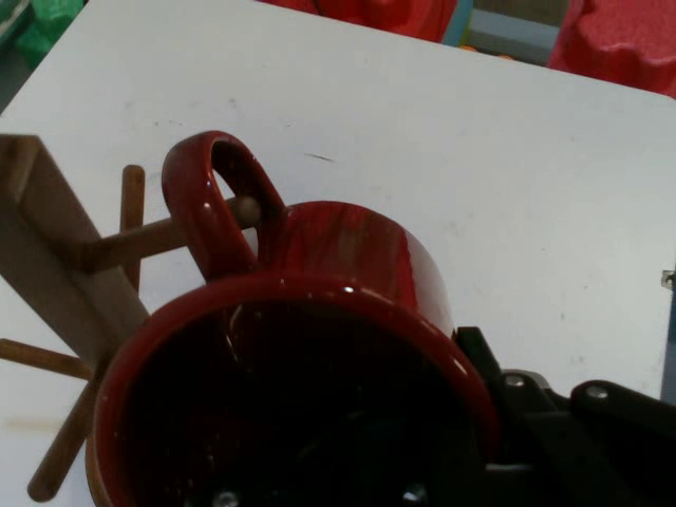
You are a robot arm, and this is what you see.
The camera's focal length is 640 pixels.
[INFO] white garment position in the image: White garment not found
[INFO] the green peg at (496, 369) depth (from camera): Not in view
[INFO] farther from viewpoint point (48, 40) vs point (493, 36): Point (493, 36)
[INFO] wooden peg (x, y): (157, 238)
